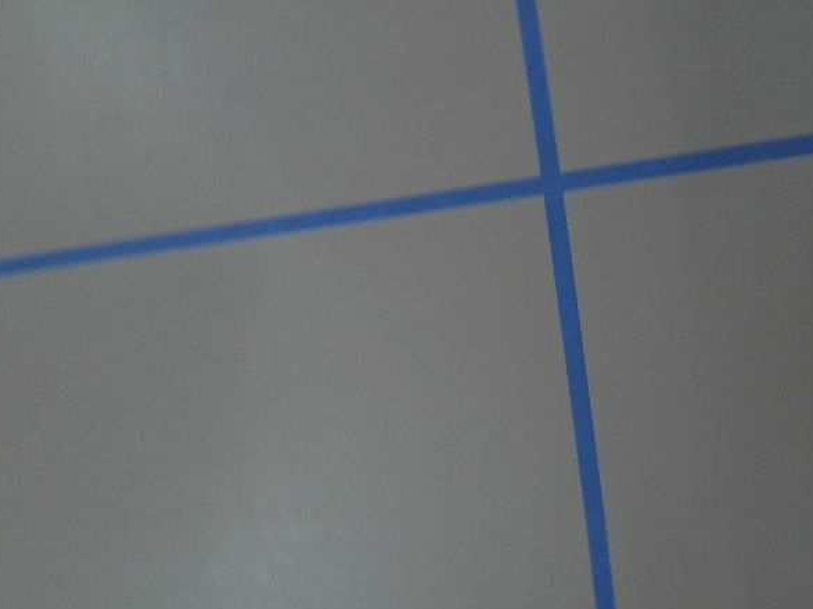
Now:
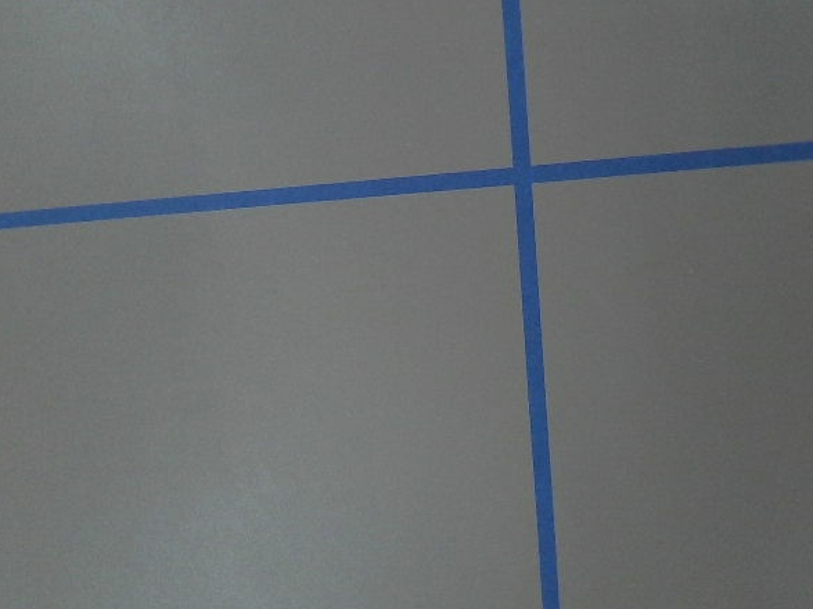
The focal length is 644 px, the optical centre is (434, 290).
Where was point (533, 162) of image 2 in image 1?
[562, 169]
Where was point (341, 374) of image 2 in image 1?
[372, 407]
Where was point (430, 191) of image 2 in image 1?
[453, 207]
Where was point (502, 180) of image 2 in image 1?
[530, 190]
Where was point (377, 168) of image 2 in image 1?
[396, 187]
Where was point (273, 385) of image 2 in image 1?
[302, 422]
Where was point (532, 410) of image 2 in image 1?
[579, 434]
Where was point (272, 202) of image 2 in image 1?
[288, 231]
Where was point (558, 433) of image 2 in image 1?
[610, 457]
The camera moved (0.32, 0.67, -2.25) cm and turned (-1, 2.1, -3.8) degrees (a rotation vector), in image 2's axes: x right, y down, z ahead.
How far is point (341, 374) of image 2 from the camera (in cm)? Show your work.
Match in image 1: (372, 407)
Lens distortion: small
With the camera's turn undone = (372, 407) rotated by (1, -2.1, 3.8) degrees = (341, 391)
Shift in y = 391 - 374 = 17 px
Pixels from centre = 391 - 290 = 101 px
Depth = (focal length × move down - pixels from centre × move ahead) / shift = (644 × 0.67 - 101 × (-2.25)) / 17 = (431.48 - (-227.25)) / 17 = 658.73 / 17 = 38.7 cm
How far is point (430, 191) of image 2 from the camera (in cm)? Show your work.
Match in image 1: (453, 207)
Lens distortion: small
With the camera's turn undone = (453, 207) rotated by (1, -2.1, 3.8) degrees = (435, 196)
Shift in x = 435 - 430 = 5 px, too small to triangulate
Estimated depth ≈ 37.5 cm
